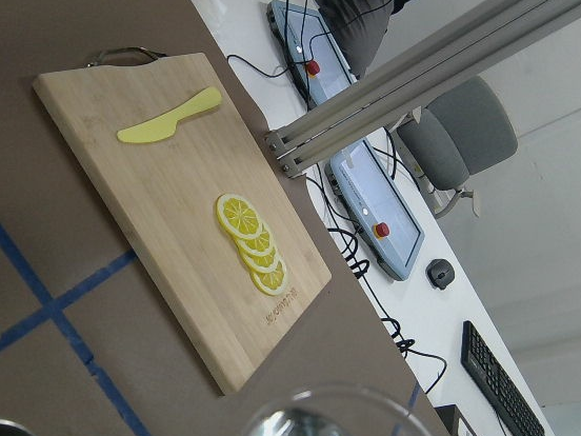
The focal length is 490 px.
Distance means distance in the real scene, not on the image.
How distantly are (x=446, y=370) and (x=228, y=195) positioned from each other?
765 mm

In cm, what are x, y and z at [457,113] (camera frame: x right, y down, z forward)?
(74.6, -46.8, 219.5)

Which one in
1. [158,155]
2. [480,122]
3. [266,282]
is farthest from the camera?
[480,122]

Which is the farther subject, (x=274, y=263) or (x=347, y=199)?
(x=347, y=199)

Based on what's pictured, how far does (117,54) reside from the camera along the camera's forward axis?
20.15 inches

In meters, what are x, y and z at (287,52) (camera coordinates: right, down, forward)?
(-0.005, -0.340, 1.006)

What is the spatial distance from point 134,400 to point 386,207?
78.3 cm

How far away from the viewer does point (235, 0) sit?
0.967 m

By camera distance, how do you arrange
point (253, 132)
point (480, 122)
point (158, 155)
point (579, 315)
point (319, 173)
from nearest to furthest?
point (158, 155)
point (253, 132)
point (319, 173)
point (480, 122)
point (579, 315)

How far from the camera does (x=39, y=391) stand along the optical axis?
33.5 cm

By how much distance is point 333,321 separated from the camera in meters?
0.633

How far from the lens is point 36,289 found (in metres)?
0.360

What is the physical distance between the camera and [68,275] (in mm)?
384

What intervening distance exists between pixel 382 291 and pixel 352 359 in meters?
0.364

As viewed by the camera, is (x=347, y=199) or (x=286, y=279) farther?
(x=347, y=199)

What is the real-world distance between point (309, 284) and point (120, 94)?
11.88 inches

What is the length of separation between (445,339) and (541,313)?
5.931 feet

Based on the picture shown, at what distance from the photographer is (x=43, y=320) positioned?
35.6cm

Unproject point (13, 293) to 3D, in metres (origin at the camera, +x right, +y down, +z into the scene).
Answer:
(-0.199, 0.054, 0.346)

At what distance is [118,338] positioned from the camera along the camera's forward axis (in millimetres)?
395

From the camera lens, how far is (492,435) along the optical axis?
1119mm

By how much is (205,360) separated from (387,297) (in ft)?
1.990
